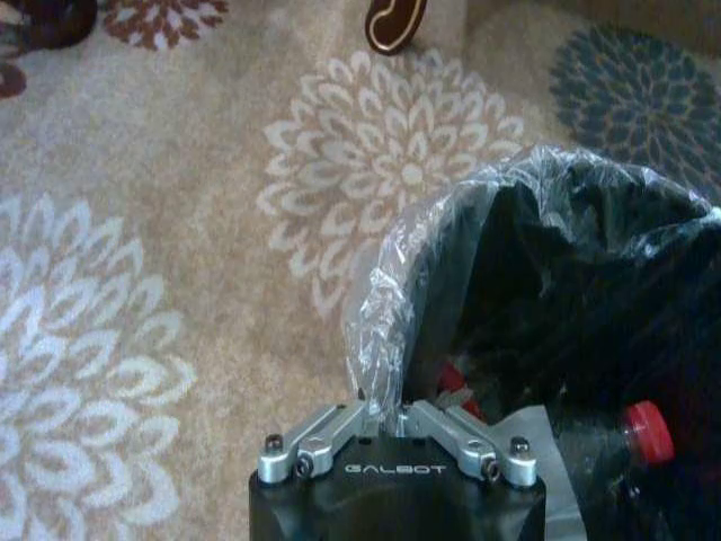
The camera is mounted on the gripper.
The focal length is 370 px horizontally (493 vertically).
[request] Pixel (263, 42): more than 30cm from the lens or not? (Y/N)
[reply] Y
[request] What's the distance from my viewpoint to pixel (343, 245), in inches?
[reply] Close to 19.6in.
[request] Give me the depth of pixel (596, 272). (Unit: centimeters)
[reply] Estimated at 22.3cm.
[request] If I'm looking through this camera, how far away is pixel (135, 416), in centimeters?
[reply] It's 39.9cm away.
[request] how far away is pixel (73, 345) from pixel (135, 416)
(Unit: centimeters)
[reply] It comes to 10.2cm.
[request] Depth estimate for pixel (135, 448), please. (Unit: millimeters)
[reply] I'd say 388mm.
